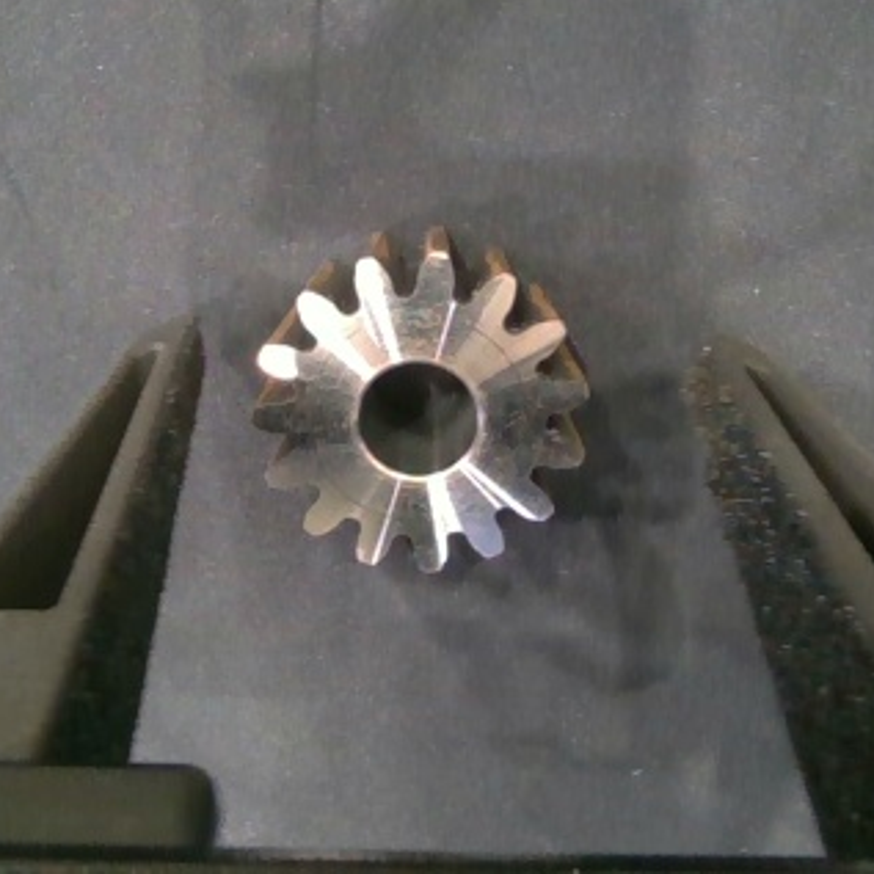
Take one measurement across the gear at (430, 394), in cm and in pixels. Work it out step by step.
Actual size ≈ 3.9 cm
Opposite edges: (308, 487), (550, 305)
Size in the image = √((550 − 308)² + (487 − 305)²) = 303 px
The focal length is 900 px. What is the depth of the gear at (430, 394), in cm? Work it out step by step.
Depth = focal length × actual size ÷ size in the image = 900 × 3.9 ÷ 303 = 11.6 cm
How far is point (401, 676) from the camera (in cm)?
14.9
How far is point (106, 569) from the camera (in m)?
0.079
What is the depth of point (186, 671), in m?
0.152
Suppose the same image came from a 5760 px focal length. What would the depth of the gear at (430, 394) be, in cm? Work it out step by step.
Depth = focal length × actual size ÷ size in the image = 5760 × 3.9 ÷ 303 = 74.1 cm
